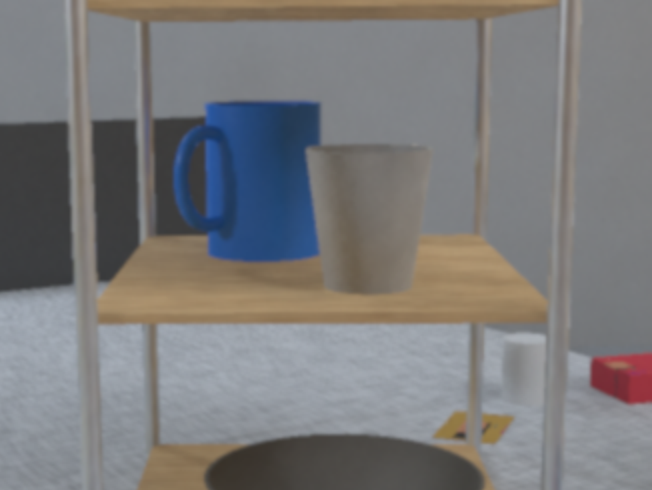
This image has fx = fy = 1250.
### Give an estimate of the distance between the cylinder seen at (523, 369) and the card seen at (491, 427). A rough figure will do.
~86 millimeters.

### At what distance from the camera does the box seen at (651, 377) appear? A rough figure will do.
~1159 millimeters.

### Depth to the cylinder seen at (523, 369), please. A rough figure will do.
~1146 millimeters.

